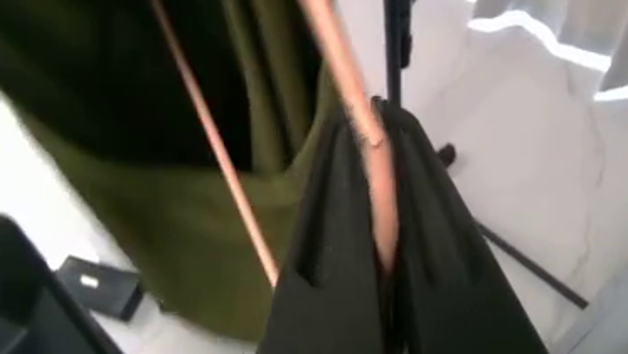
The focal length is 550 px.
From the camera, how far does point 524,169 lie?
1289 mm

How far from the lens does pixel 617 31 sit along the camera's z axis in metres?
1.301

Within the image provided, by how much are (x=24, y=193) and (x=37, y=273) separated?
1043 millimetres

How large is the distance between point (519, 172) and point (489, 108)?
0.201m

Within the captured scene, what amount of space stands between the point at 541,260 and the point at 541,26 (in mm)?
693

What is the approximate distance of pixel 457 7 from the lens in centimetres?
159.3

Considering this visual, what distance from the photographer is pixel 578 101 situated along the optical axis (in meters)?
1.365

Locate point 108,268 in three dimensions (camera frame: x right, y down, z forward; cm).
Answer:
(-43.7, 19.3, 118.2)

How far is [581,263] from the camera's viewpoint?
1.153m

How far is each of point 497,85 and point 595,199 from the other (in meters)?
0.388

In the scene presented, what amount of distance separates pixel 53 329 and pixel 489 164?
3.590 ft

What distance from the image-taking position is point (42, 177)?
1.388 metres

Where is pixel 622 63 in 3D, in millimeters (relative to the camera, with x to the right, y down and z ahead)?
(762, -281, 1308)

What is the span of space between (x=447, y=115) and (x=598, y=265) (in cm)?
50.0

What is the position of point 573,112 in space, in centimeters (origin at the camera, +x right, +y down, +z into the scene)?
(65.6, -16.4, 135.3)

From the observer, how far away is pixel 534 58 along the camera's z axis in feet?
4.775

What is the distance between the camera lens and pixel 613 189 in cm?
123.0

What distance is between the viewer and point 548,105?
4.506 feet
